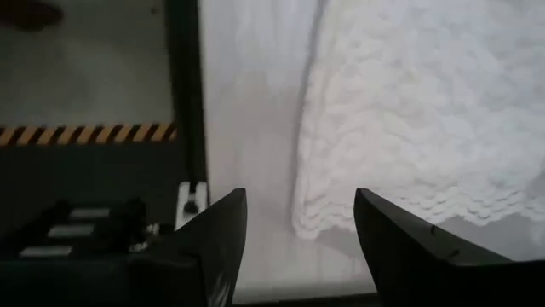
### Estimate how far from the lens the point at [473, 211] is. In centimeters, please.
23.4

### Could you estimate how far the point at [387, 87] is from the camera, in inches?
7.6

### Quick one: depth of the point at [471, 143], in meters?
0.214

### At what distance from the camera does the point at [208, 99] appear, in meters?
0.181

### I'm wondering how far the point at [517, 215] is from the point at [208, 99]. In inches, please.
11.0

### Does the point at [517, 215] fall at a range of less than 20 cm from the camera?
No

